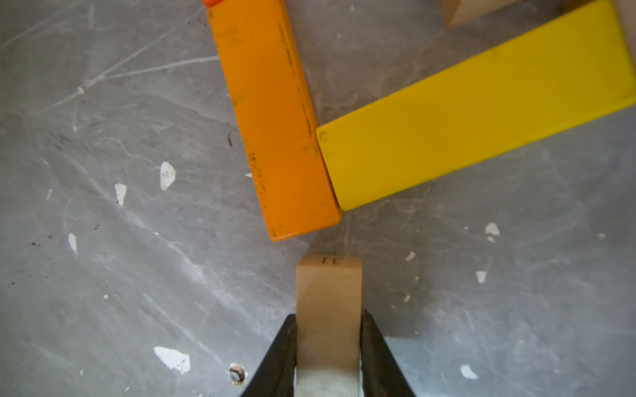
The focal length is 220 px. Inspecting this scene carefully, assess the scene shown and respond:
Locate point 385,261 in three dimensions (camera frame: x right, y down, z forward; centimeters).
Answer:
(2.5, 2.4, 9.4)

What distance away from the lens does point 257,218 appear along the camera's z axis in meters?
0.103

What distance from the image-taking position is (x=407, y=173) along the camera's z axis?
0.245 feet

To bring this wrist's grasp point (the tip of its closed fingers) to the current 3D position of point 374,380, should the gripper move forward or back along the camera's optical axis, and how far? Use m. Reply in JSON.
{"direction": "back", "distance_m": 0.030}

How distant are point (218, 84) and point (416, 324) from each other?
0.429 feet

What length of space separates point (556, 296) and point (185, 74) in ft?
0.582

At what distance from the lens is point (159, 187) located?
0.111 metres

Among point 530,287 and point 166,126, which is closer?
point 530,287

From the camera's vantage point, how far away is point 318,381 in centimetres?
8.2

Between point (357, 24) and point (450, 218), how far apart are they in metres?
0.081

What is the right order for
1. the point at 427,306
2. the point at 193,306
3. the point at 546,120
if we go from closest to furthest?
the point at 546,120
the point at 427,306
the point at 193,306

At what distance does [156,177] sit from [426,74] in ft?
0.425

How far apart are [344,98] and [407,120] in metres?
0.030

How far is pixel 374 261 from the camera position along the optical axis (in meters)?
0.095

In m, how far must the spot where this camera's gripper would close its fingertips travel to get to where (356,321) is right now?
0.020

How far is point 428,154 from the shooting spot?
0.240 feet

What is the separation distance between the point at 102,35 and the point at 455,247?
18.8 centimetres

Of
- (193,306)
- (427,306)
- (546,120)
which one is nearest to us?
(546,120)

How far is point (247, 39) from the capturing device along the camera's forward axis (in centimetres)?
8.2

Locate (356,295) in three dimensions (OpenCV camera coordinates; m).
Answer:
(0.011, 0.032, 0.081)

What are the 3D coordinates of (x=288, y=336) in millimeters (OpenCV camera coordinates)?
(-13, 45, 80)

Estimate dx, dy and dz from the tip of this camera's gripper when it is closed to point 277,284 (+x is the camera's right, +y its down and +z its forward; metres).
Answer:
(-0.022, -0.015, 0.008)

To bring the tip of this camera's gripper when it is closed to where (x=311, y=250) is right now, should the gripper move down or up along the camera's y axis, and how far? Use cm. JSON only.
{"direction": "up", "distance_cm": 3.0}

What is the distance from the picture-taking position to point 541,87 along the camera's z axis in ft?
0.220

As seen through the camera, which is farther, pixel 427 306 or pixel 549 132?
pixel 427 306

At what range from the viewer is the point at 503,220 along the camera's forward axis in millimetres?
85

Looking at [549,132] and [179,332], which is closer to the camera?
[549,132]
